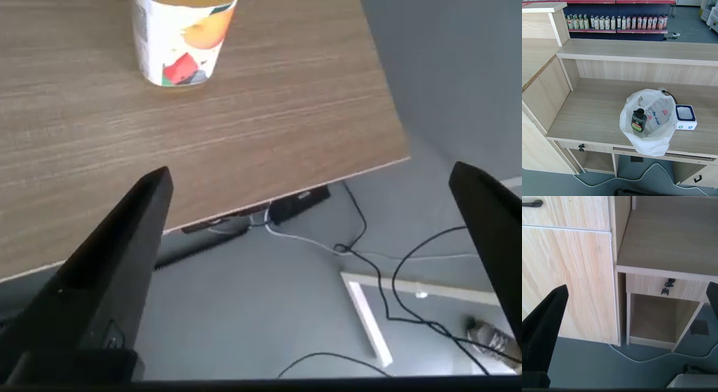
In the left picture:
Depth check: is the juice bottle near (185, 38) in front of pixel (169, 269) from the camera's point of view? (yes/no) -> yes
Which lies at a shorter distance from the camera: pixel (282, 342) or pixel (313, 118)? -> pixel (313, 118)
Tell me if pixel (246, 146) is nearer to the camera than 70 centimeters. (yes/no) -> yes
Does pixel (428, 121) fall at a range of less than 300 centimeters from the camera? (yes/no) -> yes
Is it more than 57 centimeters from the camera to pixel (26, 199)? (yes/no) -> no
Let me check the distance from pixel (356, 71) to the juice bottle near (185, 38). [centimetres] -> 21.6 centimeters
